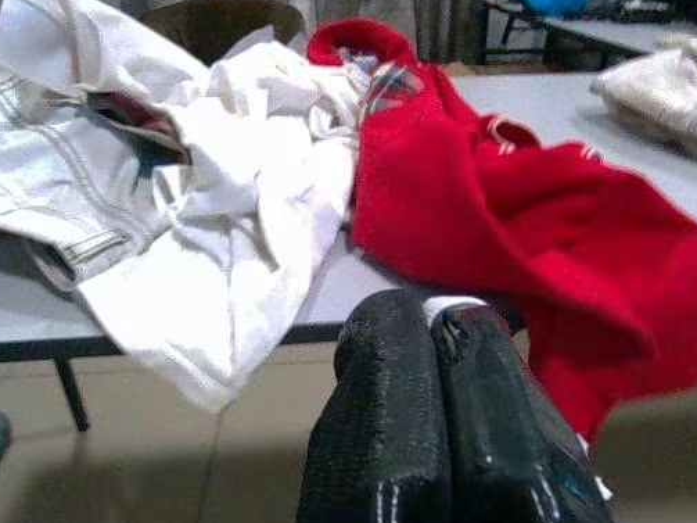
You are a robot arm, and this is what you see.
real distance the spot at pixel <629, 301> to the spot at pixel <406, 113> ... 21.5 cm
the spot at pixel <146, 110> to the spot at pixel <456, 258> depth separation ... 10.8 cm
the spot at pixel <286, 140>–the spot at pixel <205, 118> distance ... 6.2 cm
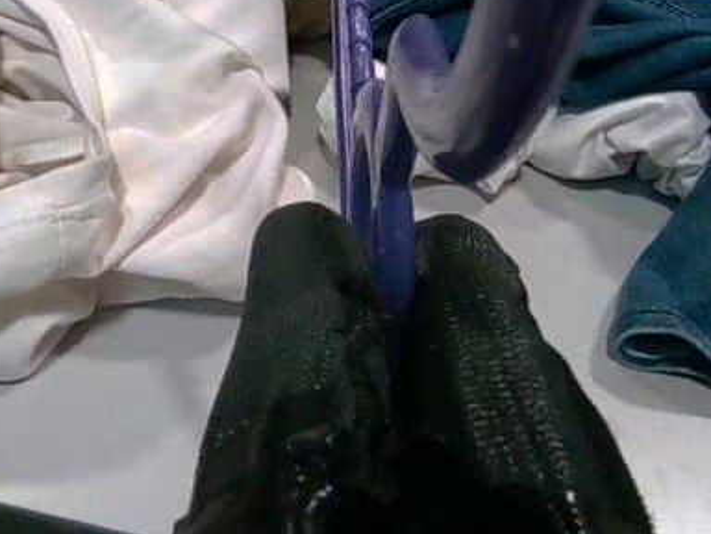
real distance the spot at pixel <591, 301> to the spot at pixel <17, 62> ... 21.9 cm
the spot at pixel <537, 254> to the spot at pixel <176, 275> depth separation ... 7.0 cm
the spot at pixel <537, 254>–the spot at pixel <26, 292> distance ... 18.1 cm
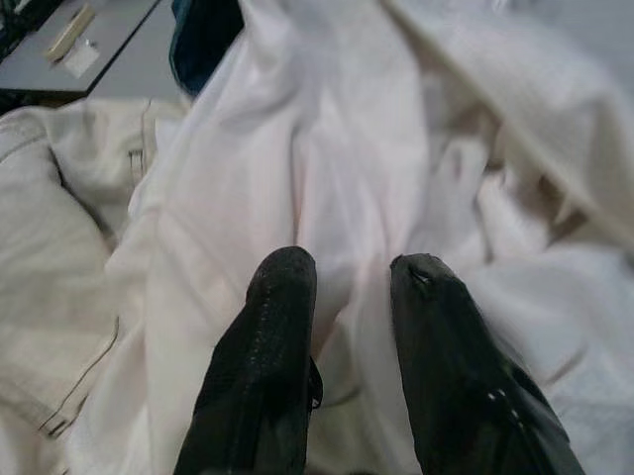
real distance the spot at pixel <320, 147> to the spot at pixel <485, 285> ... 7.0 cm
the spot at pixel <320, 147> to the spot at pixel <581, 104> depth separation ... 2.9 cm
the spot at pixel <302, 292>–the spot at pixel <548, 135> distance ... 9.1 cm
